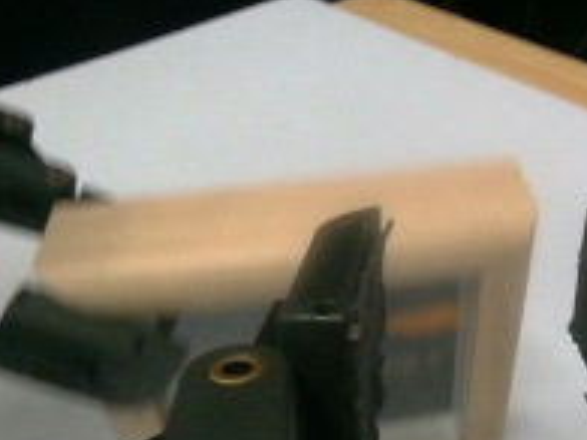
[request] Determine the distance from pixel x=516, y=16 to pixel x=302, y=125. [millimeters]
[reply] roughly 1328 millimeters
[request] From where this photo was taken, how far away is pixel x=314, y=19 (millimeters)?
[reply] roughly 578 millimeters
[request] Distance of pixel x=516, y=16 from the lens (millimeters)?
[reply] roughly 1567 millimeters
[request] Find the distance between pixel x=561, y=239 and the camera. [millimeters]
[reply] roughly 321 millimeters
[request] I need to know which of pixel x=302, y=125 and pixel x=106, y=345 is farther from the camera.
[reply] pixel x=302, y=125
